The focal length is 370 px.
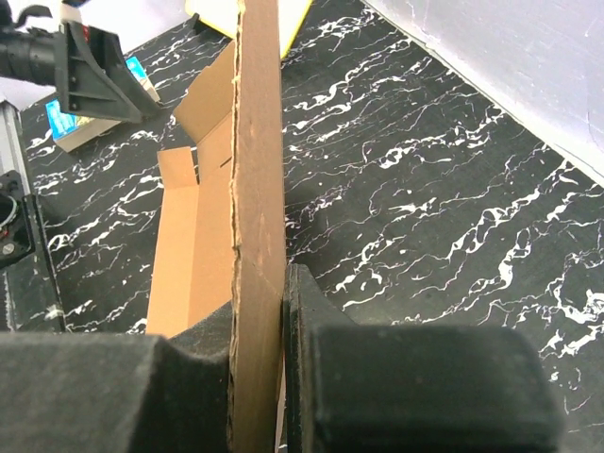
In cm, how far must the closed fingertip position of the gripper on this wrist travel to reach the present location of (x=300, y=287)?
3.8

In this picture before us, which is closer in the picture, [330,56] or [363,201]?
[363,201]

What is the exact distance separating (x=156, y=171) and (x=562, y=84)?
602 millimetres

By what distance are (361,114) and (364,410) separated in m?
0.600

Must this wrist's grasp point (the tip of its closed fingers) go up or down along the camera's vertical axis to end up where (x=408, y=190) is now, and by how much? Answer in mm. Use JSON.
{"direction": "up", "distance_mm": 72}

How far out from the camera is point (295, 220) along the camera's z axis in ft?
1.724

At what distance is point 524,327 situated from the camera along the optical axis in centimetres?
41.1

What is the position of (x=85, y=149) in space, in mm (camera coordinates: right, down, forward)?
(-397, -147, 673)

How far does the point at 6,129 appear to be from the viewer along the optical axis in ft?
2.438

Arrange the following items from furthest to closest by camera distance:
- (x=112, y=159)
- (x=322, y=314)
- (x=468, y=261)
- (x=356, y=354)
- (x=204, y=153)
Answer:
1. (x=112, y=159)
2. (x=204, y=153)
3. (x=468, y=261)
4. (x=322, y=314)
5. (x=356, y=354)

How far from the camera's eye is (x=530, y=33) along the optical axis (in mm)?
476

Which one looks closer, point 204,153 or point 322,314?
point 322,314

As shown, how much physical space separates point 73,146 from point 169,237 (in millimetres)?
318

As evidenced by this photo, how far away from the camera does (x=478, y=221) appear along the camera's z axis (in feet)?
1.564

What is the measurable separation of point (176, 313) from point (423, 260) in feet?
1.057

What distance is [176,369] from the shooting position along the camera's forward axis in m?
0.044

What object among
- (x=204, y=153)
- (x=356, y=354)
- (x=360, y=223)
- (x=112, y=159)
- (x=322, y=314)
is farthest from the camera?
(x=112, y=159)

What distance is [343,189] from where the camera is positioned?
1.754 feet

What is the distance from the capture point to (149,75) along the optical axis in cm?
73.5

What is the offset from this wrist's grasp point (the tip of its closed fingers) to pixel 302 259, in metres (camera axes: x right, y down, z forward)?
(0.008, 0.022, 0.347)

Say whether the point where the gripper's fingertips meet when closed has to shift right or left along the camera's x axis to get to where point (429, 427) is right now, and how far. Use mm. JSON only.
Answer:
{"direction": "right", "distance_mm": 18}

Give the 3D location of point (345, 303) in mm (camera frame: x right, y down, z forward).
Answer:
(53, 91, 460)

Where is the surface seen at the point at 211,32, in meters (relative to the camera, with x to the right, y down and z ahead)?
(-0.188, -0.408, 0.762)

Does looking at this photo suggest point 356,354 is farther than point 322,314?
No

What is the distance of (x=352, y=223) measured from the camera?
0.508m

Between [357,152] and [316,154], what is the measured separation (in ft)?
0.203

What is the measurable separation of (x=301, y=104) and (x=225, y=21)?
25.1cm
